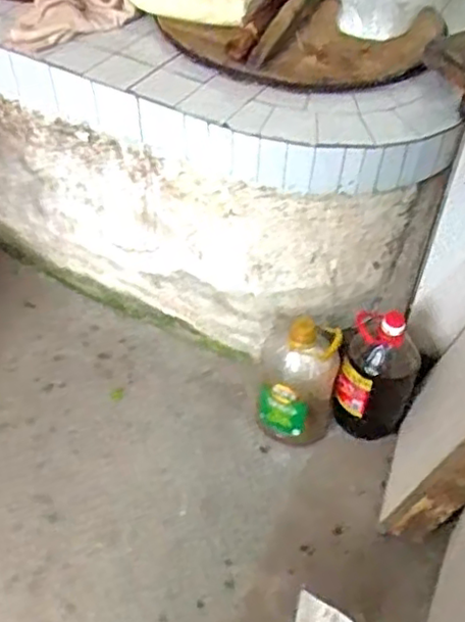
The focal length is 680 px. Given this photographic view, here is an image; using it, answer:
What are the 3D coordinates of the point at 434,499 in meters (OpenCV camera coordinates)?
(0.389, 0.362, 1.299)

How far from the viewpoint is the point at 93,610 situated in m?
1.34

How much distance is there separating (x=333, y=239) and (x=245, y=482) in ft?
1.90

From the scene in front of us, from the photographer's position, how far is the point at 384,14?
49.81 inches

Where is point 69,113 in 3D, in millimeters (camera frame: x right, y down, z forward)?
(-321, -390, 1357)

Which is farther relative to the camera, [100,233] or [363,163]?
[100,233]

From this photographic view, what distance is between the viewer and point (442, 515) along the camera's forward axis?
1.31 metres

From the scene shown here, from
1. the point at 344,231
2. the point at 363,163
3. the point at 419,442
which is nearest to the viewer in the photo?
the point at 363,163

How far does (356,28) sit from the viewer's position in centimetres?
128.3

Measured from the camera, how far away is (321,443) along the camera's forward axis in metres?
1.59

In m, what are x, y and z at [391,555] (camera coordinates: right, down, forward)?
(0.326, 0.500, 1.394)

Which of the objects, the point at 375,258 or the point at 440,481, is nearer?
the point at 440,481

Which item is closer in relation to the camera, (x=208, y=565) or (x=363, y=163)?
(x=363, y=163)

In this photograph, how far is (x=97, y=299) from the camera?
6.053ft

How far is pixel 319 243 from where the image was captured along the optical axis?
1339mm

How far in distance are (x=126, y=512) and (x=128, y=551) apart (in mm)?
83

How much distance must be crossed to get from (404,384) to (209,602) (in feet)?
1.95

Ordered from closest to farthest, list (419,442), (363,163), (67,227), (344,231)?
(363,163) < (344,231) < (419,442) < (67,227)

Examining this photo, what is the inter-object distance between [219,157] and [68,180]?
0.45 metres

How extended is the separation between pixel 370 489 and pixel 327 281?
18.48 inches

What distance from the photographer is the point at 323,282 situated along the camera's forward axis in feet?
4.70

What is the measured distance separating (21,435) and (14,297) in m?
0.44

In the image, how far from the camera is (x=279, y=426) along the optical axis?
150.7 centimetres
